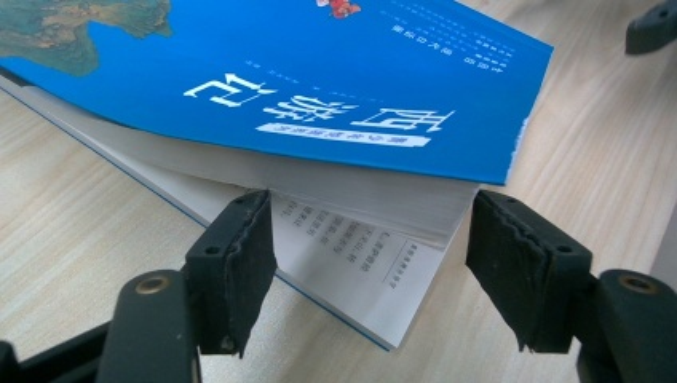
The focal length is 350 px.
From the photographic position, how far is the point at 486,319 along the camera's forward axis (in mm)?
147

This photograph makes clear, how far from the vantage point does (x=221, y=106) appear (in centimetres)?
11.7

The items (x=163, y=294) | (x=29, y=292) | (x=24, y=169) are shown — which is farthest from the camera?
(x=24, y=169)

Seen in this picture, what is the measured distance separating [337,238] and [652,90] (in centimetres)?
22.0

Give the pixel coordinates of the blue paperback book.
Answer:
(320,88)

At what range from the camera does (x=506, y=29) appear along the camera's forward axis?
18.0 cm

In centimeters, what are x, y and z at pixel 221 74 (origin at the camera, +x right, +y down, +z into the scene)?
(-4.7, -4.7, 13.9)

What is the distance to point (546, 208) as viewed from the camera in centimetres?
17.4

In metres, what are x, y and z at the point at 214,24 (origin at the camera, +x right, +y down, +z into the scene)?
(-0.060, -0.080, 0.166)

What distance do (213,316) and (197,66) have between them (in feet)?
0.373

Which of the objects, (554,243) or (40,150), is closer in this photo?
(554,243)

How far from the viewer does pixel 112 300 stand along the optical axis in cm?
13.8

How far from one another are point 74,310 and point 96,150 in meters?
0.074

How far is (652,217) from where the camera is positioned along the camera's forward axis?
0.176m

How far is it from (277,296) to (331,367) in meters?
0.036

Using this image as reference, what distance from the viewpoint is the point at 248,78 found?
136 mm

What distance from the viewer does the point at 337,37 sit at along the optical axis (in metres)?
0.163

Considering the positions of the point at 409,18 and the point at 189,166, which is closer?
the point at 189,166
